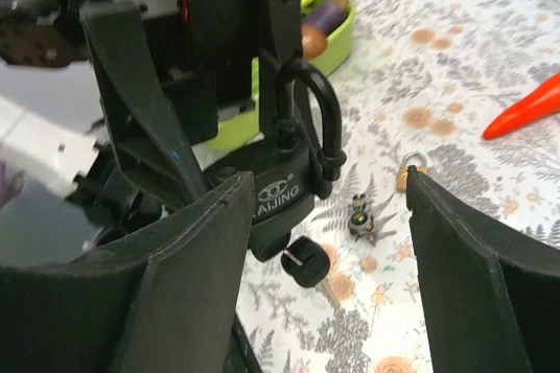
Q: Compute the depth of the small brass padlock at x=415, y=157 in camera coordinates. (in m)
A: 0.541 m
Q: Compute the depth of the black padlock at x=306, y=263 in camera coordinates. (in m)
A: 0.253 m
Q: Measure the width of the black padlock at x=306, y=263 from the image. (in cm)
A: 3.1 cm
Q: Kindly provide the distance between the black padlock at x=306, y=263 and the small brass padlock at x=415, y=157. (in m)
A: 0.317 m
